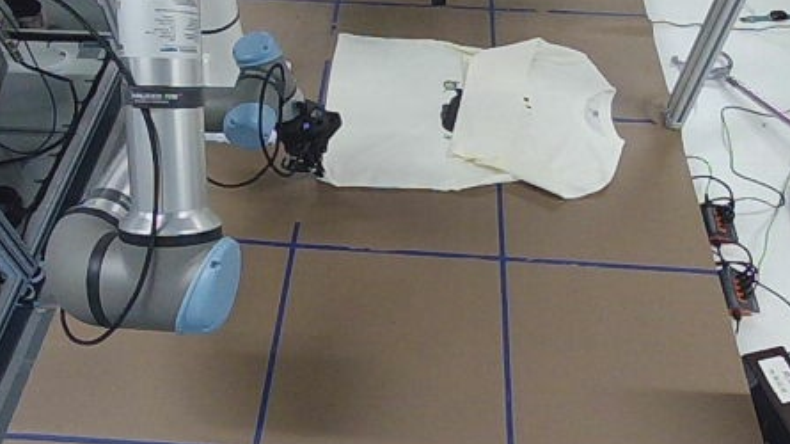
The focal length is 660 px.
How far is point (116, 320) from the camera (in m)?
0.754
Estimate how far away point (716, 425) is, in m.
1.053
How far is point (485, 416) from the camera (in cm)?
105.9
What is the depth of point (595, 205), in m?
1.315
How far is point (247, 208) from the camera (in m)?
1.305
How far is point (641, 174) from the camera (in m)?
1.366
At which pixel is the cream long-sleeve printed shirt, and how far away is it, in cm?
(414, 112), 146.7 cm
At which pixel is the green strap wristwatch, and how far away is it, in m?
(774, 15), 1.866 m
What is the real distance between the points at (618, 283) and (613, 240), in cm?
9.9
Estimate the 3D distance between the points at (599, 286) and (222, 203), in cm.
74.6
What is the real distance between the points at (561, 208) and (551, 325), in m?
0.278
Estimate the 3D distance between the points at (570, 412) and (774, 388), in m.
0.378
